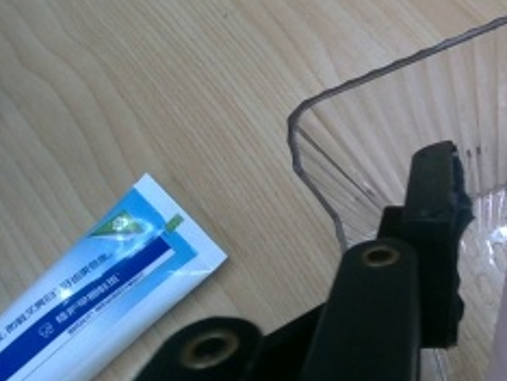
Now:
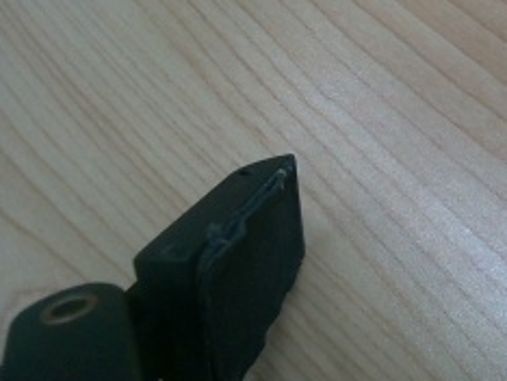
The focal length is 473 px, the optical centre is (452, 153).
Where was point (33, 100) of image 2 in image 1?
out of view
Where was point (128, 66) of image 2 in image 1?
out of view
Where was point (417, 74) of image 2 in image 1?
out of view
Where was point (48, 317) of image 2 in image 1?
on the gripper
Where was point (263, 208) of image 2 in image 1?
on the gripper
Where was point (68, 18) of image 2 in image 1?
out of view
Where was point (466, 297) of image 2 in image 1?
out of view
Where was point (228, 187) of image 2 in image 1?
on the gripper
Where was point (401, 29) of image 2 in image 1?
out of view
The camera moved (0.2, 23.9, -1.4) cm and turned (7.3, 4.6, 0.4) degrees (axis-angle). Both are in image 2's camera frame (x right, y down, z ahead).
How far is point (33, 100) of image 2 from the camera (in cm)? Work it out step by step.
In image 1: out of view, so can't triangulate
Estimated depth ≈ 12.2 cm
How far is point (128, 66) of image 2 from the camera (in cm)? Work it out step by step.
In image 1: out of view, so can't triangulate
Estimated depth ≈ 12.7 cm
